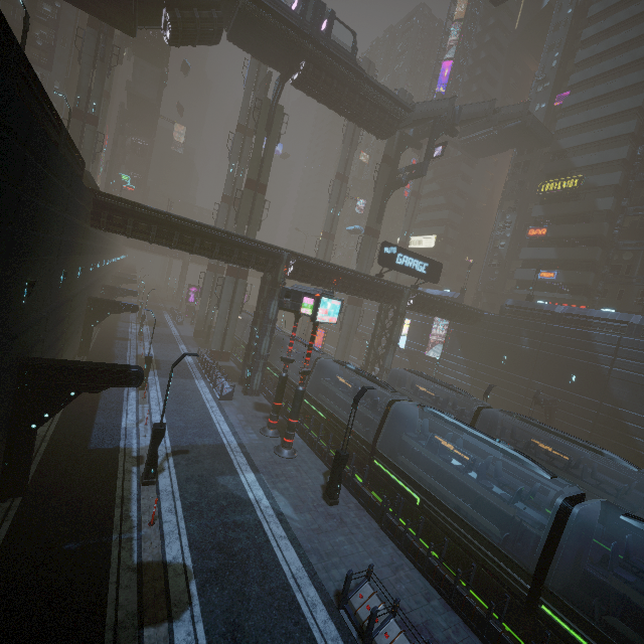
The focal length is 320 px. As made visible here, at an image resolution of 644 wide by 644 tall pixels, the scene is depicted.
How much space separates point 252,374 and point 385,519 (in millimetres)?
15451

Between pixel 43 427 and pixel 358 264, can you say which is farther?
pixel 358 264

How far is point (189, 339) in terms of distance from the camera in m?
41.5

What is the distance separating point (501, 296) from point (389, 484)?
145ft

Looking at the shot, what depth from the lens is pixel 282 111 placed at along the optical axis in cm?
3291

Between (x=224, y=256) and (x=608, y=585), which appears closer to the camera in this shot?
(x=608, y=585)

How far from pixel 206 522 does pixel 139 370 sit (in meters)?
6.25

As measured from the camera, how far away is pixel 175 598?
359 inches

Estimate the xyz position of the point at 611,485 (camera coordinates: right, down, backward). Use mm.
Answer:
(14284, 8073, -15898)

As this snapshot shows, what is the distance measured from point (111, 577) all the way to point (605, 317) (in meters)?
38.8

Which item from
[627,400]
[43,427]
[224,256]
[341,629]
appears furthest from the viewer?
[627,400]

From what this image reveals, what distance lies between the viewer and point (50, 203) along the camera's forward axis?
10.9 meters

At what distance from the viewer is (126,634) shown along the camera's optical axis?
7.97 metres

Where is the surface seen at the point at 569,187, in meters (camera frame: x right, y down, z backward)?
(32.15, -17.48, -41.91)

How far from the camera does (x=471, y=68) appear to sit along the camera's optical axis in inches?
2475

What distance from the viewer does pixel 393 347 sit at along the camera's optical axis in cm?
3325

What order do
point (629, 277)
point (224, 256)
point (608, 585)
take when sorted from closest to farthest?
1. point (608, 585)
2. point (224, 256)
3. point (629, 277)

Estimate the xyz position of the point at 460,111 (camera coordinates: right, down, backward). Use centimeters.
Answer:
(1525, -2324, -3550)

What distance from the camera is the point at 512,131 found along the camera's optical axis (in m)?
45.5

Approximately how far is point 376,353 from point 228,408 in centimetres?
1685

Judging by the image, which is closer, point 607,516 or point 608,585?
point 608,585

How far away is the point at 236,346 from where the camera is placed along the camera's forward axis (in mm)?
40000

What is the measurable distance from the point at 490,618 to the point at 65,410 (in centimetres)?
2113
